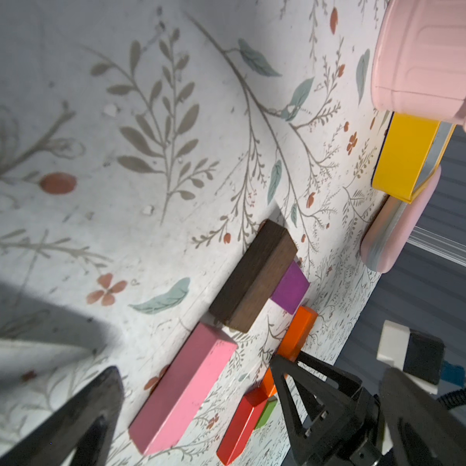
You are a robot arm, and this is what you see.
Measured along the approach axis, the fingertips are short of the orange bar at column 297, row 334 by 0.13m.
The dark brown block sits 0.14m from the camera.
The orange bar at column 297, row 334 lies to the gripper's right.
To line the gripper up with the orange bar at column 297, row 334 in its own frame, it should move 0.04m to the right and 0.11m down.
